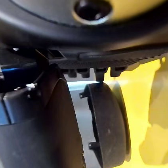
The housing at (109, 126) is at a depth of 17 cm.
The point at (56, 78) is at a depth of 7 cm.
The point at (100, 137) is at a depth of 16 cm.
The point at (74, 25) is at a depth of 5 cm.
